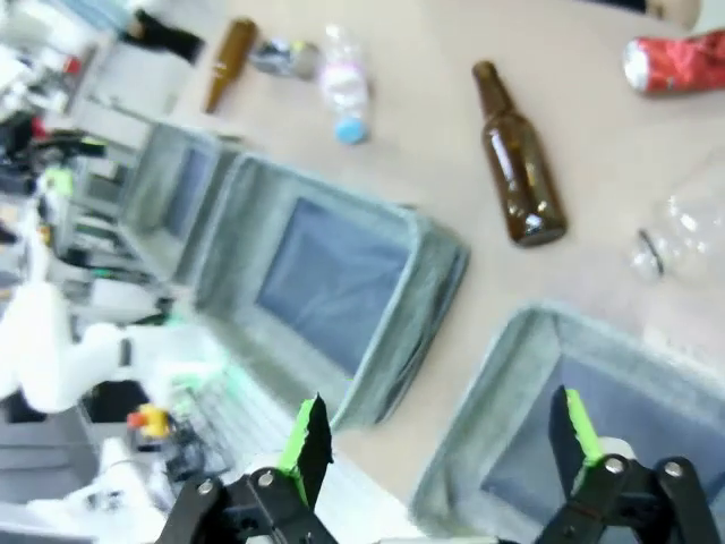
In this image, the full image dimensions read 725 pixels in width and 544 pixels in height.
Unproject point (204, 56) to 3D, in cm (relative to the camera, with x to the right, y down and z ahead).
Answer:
(-32.0, -48.0, 73.8)

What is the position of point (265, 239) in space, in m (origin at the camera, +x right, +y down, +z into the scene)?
(-0.119, -0.059, 0.531)

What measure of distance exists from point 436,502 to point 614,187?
0.322 meters

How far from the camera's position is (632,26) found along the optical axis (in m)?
0.297

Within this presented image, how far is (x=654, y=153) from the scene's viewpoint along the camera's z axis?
289 mm

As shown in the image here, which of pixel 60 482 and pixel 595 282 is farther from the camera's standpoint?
pixel 60 482

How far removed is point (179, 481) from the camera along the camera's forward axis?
80.3 centimetres

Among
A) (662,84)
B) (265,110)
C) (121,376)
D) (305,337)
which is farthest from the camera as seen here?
(121,376)

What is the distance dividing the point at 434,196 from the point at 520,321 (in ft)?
0.571

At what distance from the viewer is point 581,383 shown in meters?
0.305

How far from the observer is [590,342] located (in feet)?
0.988

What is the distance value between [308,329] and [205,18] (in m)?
2.851

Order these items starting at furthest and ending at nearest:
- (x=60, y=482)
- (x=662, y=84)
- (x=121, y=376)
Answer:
(x=60, y=482), (x=121, y=376), (x=662, y=84)

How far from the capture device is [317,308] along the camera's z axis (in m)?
0.482

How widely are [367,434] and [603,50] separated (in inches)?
18.86

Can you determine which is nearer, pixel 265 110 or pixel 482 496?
pixel 482 496

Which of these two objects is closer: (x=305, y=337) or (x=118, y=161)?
(x=305, y=337)

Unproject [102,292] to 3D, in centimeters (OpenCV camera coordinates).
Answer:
(-133.9, 4.4, 190.1)

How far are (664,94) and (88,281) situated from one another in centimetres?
249.6

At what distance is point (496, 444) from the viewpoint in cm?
33.9

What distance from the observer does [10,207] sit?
1983 mm

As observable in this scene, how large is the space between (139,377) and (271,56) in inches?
25.52

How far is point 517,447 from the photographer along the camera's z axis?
12.98 inches
